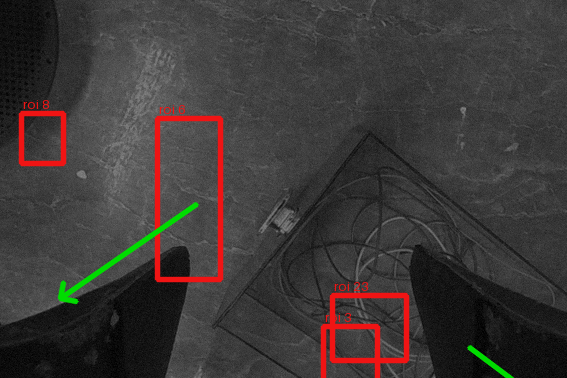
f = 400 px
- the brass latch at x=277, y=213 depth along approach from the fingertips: 84 mm
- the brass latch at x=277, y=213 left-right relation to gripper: Left
